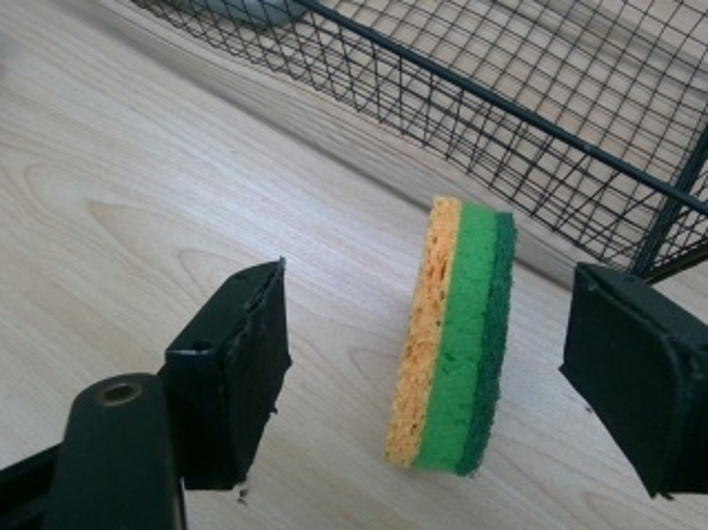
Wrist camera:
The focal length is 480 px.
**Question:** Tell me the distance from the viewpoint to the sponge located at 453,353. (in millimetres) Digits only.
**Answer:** 122

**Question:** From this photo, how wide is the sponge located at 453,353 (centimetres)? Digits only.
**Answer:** 2.4

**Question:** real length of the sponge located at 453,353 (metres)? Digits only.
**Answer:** 0.073

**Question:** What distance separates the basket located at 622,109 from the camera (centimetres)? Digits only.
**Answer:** 25.5

